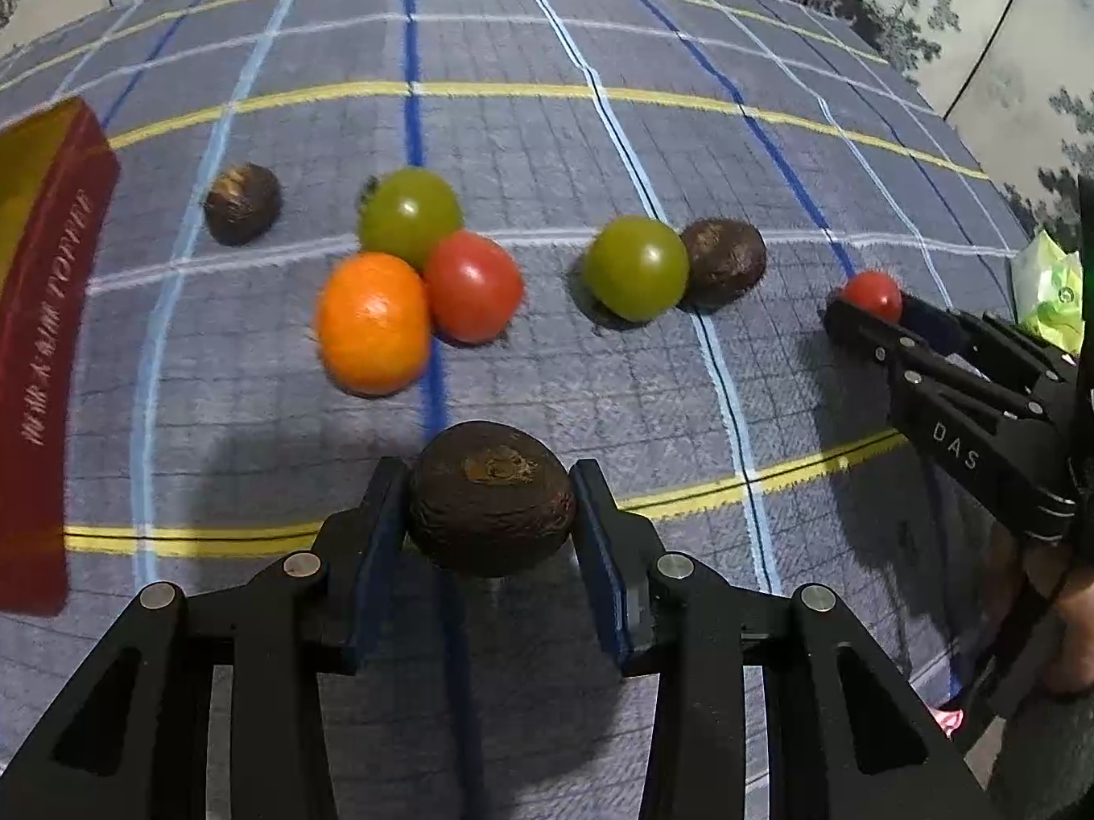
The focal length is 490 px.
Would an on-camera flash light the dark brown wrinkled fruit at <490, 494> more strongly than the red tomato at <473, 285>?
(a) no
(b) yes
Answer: (b)
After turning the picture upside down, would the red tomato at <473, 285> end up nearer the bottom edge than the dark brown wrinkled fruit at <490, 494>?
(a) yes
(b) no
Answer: (a)
